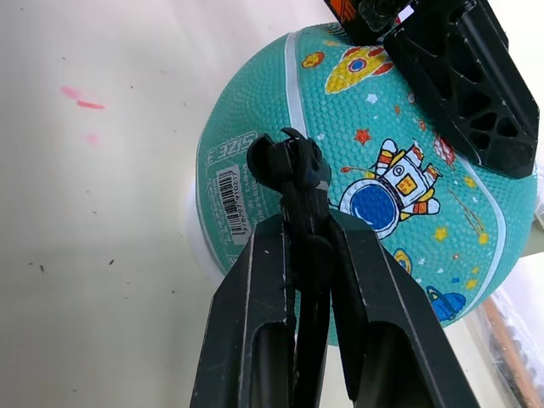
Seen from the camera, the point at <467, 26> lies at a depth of 0.096 metres.
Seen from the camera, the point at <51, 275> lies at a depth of 0.150 metres.
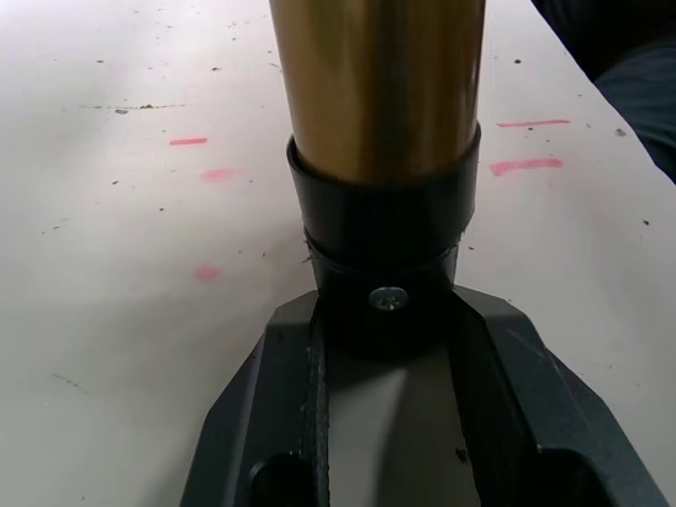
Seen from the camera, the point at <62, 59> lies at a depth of 0.184 metres.
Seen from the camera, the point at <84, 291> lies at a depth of 0.110 metres.
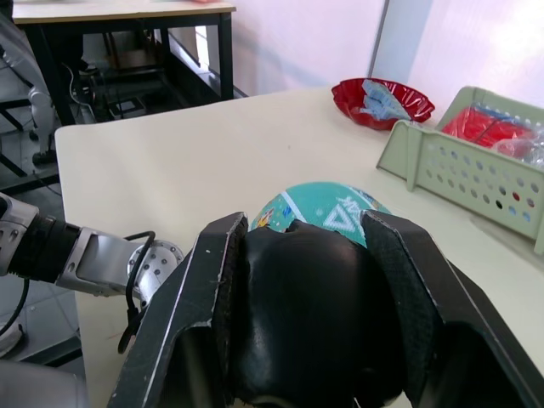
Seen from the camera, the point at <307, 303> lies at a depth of 0.069 metres.
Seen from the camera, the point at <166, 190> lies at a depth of 0.557 metres.
